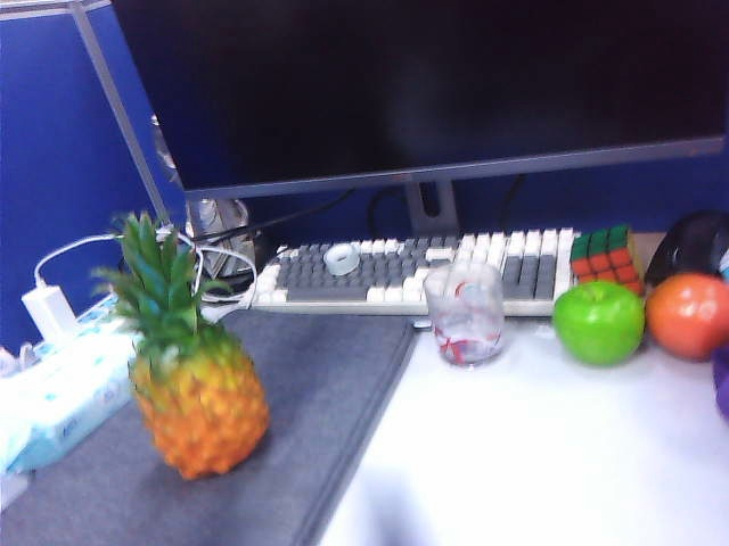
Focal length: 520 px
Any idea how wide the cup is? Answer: 7.0 cm
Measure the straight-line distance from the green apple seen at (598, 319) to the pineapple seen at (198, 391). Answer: 34.7 cm
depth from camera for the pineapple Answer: 40.4 cm
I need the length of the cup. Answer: 10.7 cm
